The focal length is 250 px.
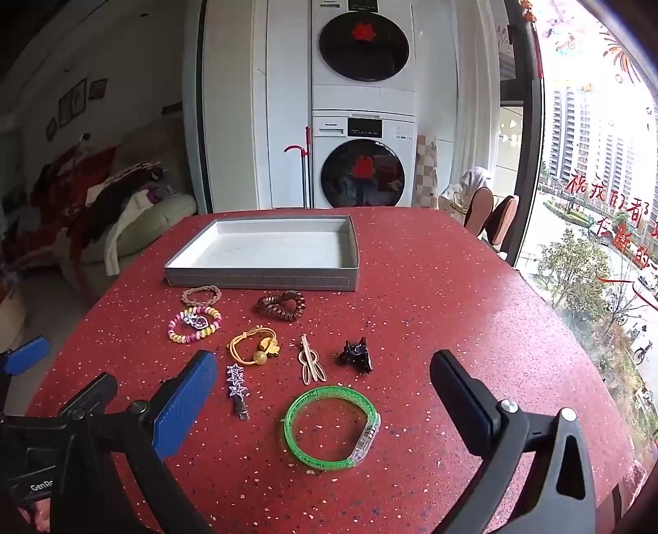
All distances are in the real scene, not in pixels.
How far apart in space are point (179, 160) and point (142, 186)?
0.353 metres

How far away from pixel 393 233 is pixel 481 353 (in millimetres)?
333

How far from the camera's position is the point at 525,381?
0.628ft

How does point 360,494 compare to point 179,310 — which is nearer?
point 360,494

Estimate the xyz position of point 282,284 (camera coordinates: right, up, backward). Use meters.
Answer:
(-0.054, -0.006, -0.337)

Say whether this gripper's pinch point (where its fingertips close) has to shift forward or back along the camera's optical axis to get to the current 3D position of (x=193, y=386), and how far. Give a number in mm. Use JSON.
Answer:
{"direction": "back", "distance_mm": 46}

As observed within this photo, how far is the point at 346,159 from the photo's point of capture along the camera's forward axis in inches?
51.93

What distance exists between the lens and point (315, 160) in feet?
4.364

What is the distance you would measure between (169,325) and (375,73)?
58.77 inches

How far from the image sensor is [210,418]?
0.182m

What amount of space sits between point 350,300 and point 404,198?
131.2 cm

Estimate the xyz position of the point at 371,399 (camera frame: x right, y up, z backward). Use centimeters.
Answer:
(4.3, -10.5, -20.3)

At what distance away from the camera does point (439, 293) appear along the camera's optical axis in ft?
1.095

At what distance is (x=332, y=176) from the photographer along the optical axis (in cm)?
137.7

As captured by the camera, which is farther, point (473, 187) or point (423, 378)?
point (473, 187)

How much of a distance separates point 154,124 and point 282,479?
2.084 m

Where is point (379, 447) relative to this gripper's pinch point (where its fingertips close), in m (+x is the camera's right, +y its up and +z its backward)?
(0.044, -0.095, -0.034)

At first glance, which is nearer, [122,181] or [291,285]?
[291,285]

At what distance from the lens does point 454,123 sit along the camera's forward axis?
4.183 feet

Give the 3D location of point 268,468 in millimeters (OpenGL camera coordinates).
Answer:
(-40, -142, -149)

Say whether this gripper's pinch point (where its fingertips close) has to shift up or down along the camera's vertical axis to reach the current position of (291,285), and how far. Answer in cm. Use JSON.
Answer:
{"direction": "up", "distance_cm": 3.0}

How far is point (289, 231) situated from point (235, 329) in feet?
0.928

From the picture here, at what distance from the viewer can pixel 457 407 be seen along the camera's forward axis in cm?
7.6

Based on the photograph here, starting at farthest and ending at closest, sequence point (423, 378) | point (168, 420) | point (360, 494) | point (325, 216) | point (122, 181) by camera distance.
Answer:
point (122, 181)
point (325, 216)
point (423, 378)
point (360, 494)
point (168, 420)

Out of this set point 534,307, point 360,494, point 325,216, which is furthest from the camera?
point 325,216

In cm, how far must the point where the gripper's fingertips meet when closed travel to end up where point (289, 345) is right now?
14.0

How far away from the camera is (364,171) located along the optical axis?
4.431 ft
